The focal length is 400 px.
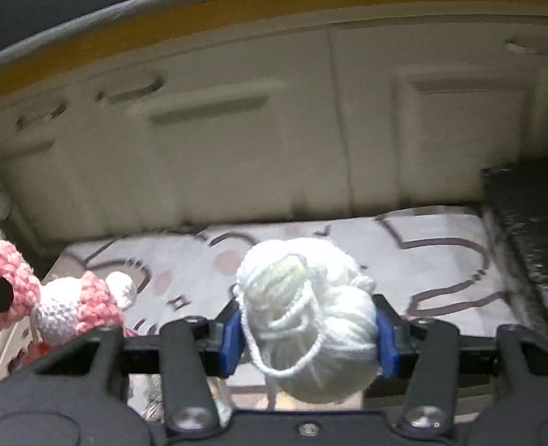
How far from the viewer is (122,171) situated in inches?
18.29

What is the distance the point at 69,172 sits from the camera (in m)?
0.459

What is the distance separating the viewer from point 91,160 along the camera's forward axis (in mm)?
453

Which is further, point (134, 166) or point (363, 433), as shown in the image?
point (134, 166)

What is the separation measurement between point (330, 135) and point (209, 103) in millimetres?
138

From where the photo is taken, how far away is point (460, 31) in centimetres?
33.0

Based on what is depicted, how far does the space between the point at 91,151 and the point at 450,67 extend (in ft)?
1.383

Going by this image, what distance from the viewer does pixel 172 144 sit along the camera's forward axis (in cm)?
44.5

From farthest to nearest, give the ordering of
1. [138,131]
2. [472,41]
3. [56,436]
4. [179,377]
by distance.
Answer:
[138,131]
[472,41]
[179,377]
[56,436]

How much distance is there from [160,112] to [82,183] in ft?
0.493

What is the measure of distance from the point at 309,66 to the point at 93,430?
0.388 m

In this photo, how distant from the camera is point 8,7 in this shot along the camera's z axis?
30.1cm

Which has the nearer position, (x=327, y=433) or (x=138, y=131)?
(x=327, y=433)

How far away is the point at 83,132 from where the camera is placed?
0.428 metres

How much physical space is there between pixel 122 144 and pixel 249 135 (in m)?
0.153

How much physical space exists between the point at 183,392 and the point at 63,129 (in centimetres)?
45.3

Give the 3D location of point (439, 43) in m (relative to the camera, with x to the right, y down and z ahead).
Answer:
(0.163, -0.180, 0.343)

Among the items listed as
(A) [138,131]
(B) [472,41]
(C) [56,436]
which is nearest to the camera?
(C) [56,436]

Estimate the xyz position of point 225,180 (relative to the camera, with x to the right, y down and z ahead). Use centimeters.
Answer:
(-5.9, -5.1, 47.5)

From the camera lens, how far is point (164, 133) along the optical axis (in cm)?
43.5

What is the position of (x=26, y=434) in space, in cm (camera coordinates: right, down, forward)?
(-3.9, 3.3, 4.6)

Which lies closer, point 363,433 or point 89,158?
point 363,433

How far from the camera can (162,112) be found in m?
0.418
